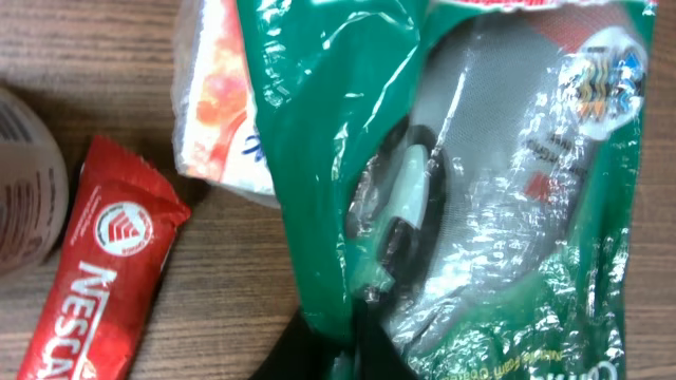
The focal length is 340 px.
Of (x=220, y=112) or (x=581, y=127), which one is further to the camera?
(x=581, y=127)

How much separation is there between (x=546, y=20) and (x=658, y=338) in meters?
0.139

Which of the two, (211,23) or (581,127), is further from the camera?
(581,127)

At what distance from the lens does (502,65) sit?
11.5 centimetres

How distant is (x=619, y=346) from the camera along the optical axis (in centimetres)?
13.9

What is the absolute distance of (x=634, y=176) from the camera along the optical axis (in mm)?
133

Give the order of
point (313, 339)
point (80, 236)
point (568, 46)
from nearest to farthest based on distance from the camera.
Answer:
point (313, 339) → point (80, 236) → point (568, 46)

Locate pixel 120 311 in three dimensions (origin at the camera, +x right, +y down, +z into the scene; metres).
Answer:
(-0.063, 0.037, 0.101)

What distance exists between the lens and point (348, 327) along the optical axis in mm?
79

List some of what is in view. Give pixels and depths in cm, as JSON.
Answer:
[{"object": "white-and-orange pack", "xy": [216, 106], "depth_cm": 8.3}]

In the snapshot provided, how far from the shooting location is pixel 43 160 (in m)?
0.090

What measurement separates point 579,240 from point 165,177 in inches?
5.94

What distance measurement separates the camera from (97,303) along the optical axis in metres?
0.098

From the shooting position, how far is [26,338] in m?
0.106

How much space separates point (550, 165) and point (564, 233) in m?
0.027

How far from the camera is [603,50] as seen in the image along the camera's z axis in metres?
0.120

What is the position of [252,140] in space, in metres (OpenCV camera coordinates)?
(-0.020, -0.012, 0.084)
